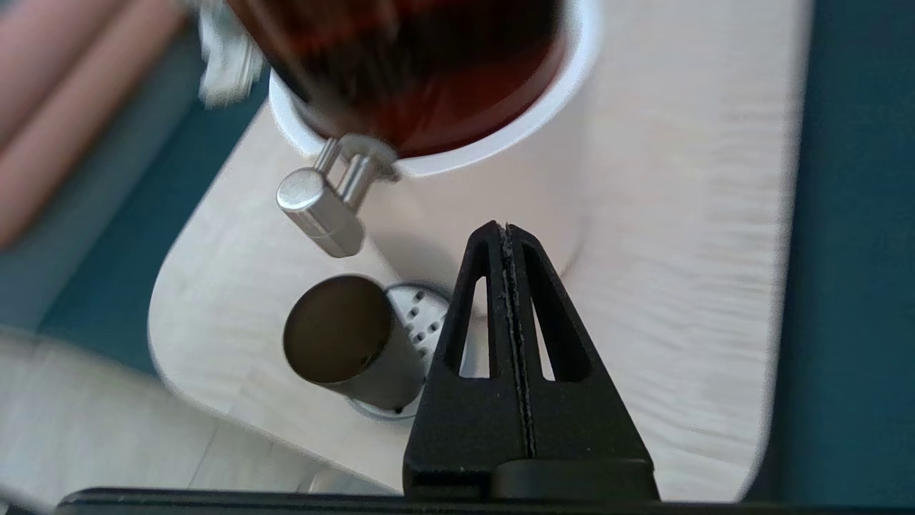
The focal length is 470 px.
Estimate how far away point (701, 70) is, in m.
0.531
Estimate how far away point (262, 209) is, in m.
0.569
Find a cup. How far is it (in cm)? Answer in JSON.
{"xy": [338, 319], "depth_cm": 32.1}
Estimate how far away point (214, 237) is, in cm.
56.5
